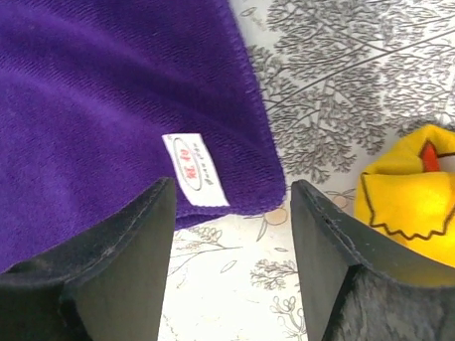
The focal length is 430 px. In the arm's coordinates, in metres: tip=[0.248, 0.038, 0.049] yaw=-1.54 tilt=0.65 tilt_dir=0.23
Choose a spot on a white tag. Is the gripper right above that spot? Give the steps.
White tag: pixel (200, 184)
Going straight down, the gripper lands at: (244, 158)
Gap right in the image ≈ -0.020 m
Gap up in the image ≈ -0.013 m
Image right, in the arm's axes = (cos(yaw), sin(yaw)) = (cos(-1.54), sin(-1.54)) = (0.031, -1.000)
Image up, in the arm's axes = (-sin(yaw), cos(yaw)) = (1.000, 0.031)
Move = gap right · image right + gap up · image up = -0.020 · (0.031, -1.000) + (-0.013) · (1.000, 0.031) = (-0.014, 0.020) m
Goal = tip + move = (0.248, 0.038) + (-0.014, 0.020) = (0.234, 0.058) m
Distance to move = √((-0.014)² + 0.020²) = 0.024 m
Lined up (within 0.02 m)? 0.024 ≥ 0.02, so no
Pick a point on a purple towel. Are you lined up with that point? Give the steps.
Purple towel: pixel (3, 89)
Going straight down, the gripper lands at: (244, 158)
Gap right in the image ≈ -0.113 m
Gap up in the image ≈ 0.026 m
Image right, in the arm's axes = (cos(yaw), sin(yaw)) = (cos(-1.54), sin(-1.54)) = (0.031, -1.000)
Image up, in the arm's axes = (-sin(yaw), cos(yaw)) = (1.000, 0.031)
Move = gap right · image right + gap up · image up = -0.113 · (0.031, -1.000) + 0.026 · (1.000, 0.031) = (0.022, 0.114) m
Goal = tip + move = (0.248, 0.038) + (0.022, 0.114) = (0.270, 0.152) m
Distance to move = √(0.022² + 0.114²) = 0.116 m
Lined up (within 0.02 m)? 0.116 ≥ 0.02, so no
